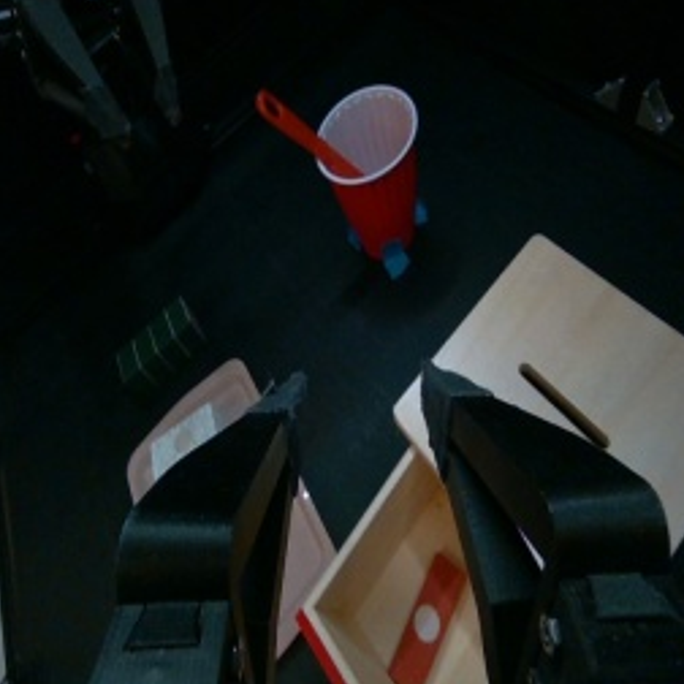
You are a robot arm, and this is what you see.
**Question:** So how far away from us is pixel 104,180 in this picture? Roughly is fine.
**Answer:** About 57 centimeters.

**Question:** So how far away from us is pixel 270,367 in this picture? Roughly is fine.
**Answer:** About 47 centimeters.

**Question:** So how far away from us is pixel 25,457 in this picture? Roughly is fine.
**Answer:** About 52 centimeters.

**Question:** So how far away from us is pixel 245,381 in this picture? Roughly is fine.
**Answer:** About 46 centimeters.

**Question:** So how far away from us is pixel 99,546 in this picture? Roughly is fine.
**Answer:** About 44 centimeters.

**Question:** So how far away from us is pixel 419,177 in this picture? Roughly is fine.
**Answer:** About 52 centimeters.

